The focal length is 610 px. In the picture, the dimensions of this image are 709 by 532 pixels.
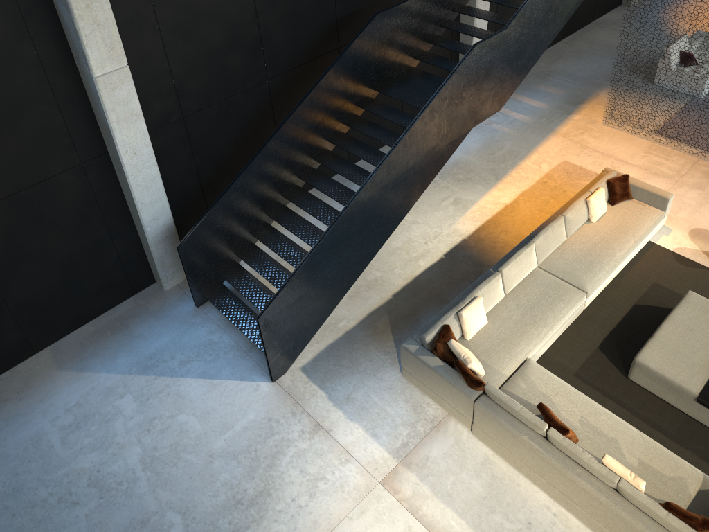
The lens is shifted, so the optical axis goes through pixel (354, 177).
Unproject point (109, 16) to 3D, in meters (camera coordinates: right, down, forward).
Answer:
(-2.58, -1.69, 6.39)

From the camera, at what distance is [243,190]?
8.10 metres

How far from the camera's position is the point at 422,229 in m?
9.35

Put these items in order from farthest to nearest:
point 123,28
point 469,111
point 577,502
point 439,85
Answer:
point 439,85 > point 469,111 > point 123,28 > point 577,502

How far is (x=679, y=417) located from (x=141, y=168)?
677 centimetres

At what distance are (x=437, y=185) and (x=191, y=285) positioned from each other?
437cm

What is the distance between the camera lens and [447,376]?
649 cm

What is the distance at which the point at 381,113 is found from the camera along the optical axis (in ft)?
28.9

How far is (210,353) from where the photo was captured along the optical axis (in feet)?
25.3

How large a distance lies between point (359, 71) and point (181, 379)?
476 cm

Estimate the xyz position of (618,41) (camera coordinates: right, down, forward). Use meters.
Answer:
(6.22, -3.20, 14.30)

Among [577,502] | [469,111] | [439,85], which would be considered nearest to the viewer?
[577,502]

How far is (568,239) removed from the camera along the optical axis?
331 inches

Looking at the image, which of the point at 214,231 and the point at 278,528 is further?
the point at 214,231

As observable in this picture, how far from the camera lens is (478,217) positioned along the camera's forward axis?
9496mm

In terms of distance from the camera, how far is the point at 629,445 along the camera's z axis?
5950 mm

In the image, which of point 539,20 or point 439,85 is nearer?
point 539,20

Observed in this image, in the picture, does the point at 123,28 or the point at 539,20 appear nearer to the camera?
the point at 123,28

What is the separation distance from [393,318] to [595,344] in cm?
250

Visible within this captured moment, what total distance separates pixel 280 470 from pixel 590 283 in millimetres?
4365

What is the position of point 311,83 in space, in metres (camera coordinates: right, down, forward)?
(-0.66, -1.45, 9.42)

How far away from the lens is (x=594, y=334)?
7515 mm

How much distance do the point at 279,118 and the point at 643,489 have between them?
648 cm
